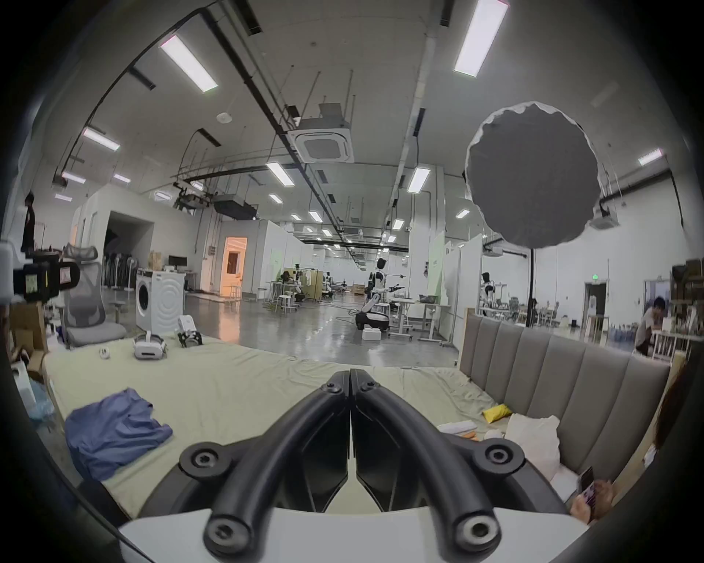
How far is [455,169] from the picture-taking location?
18.889 feet

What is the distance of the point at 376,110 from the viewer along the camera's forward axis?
3.948 metres

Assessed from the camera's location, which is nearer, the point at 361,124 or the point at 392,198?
the point at 361,124

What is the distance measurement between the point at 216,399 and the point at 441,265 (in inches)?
157.00

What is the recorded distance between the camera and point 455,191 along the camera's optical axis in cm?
648.9

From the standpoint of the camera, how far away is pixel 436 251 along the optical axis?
417.9 centimetres

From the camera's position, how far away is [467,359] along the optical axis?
1.007m

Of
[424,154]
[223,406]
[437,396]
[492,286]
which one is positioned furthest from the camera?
[424,154]

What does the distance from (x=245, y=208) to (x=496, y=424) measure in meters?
8.030

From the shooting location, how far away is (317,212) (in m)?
7.925

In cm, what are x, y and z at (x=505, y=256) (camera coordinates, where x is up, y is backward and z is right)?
(124.2, -816.1, 729.8)

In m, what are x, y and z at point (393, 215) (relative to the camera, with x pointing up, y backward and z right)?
(2.583, -7.752, 1.611)

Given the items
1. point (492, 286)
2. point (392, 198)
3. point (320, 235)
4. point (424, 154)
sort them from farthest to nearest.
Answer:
point (320, 235)
point (392, 198)
point (424, 154)
point (492, 286)

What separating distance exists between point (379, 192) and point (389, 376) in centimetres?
805.0

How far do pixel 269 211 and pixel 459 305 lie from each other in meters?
7.577

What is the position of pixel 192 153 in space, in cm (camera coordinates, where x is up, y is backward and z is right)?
(481.8, -529.7, -599.9)

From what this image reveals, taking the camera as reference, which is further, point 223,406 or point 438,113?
point 438,113

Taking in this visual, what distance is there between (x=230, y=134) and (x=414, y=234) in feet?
21.907

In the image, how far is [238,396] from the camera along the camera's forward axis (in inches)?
25.02

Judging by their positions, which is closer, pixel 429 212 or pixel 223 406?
pixel 223 406

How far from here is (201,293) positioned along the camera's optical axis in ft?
20.694

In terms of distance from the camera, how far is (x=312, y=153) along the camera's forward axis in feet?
10.921

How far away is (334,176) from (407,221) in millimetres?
3246
